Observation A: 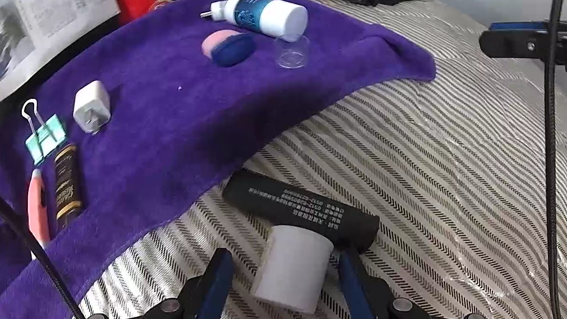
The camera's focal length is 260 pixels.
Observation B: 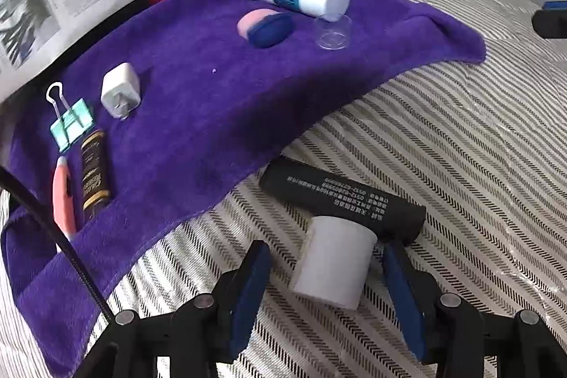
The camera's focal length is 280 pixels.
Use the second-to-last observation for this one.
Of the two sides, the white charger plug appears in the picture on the left.
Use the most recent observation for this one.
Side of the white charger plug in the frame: left.
